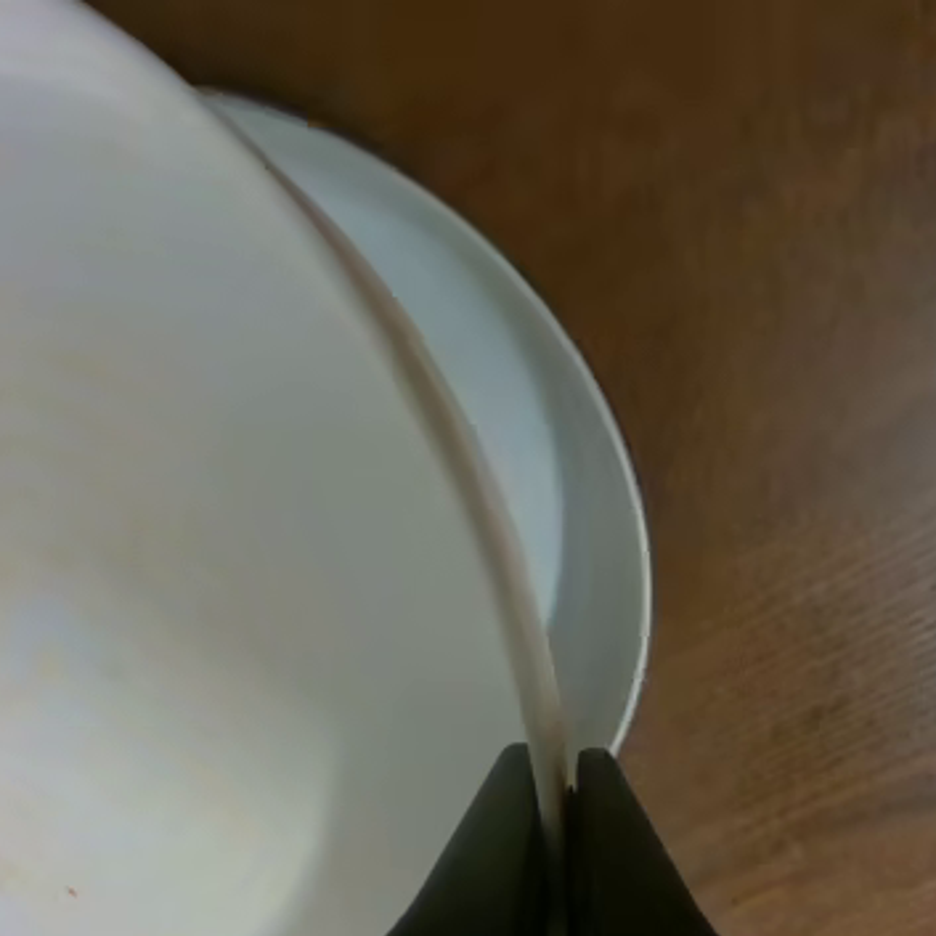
Input: Checking alignment with the white plate at (499,346): does the arm go left or right?
[1] right
[2] left
Output: 2
Input: What is the depth value of the white plate at (499,346)?
[1] 11.2 centimeters
[2] 17.5 centimeters
Output: 2
Input: Tell me whether the hand should shift up or down, as the wrist camera sees it, to point at the white plate at (499,346).
[1] up
[2] down
Output: 1
